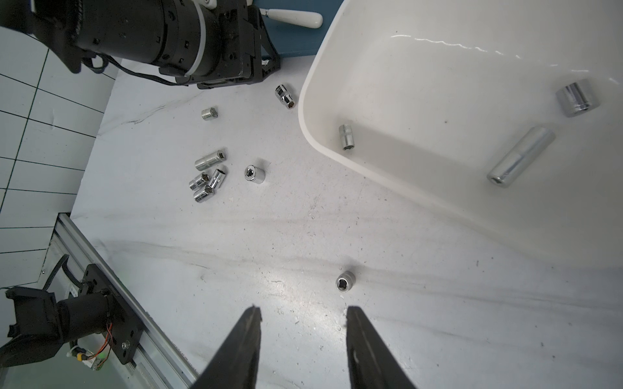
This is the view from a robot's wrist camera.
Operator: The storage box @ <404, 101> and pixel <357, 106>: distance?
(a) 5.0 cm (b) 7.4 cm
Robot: (a) 5.0 cm
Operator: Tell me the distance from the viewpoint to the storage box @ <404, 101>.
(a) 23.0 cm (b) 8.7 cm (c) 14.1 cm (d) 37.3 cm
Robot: (a) 23.0 cm
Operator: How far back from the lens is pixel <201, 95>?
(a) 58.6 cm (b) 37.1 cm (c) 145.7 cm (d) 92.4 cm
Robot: (b) 37.1 cm
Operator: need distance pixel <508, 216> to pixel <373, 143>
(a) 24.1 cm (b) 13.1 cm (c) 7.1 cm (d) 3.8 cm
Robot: (b) 13.1 cm
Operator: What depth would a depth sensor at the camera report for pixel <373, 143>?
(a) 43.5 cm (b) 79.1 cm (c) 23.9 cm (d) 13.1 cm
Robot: (c) 23.9 cm
